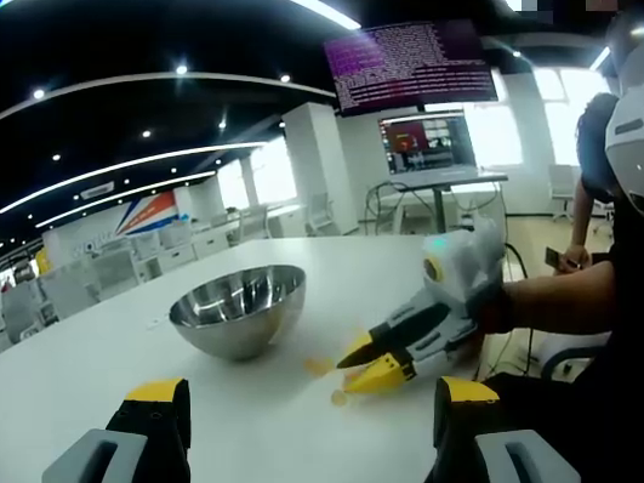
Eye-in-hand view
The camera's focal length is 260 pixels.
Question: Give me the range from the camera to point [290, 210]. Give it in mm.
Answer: 3359 mm.

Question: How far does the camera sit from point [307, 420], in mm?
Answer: 206 mm.

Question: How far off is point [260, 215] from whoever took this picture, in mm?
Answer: 2966 mm.

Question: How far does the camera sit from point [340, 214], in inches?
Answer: 182.3 in.

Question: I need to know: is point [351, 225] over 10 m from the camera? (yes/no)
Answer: No.

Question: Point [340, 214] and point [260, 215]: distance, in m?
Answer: 1.978 m.

